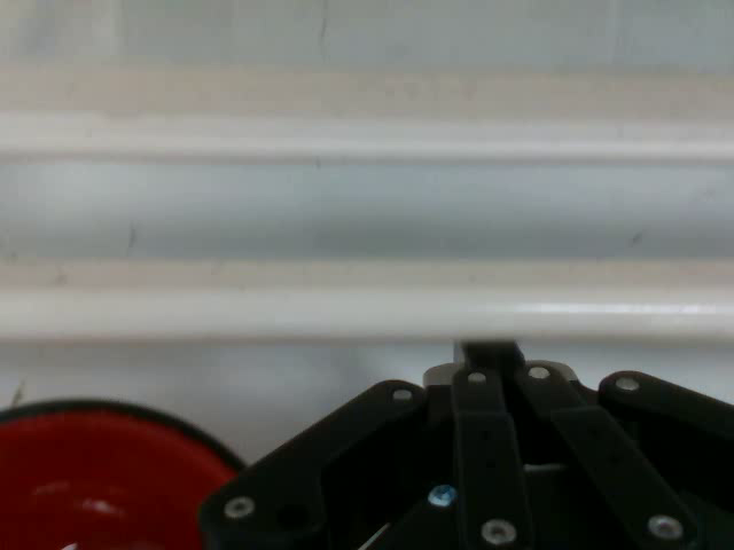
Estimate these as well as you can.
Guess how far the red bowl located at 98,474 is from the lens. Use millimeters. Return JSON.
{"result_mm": 208}
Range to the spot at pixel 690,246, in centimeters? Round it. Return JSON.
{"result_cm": 29}
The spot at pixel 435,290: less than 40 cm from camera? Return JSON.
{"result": true}
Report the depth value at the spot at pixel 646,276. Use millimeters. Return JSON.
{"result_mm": 162}
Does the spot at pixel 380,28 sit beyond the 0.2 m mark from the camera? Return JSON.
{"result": true}
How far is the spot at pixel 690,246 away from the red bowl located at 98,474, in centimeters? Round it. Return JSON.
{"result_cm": 24}
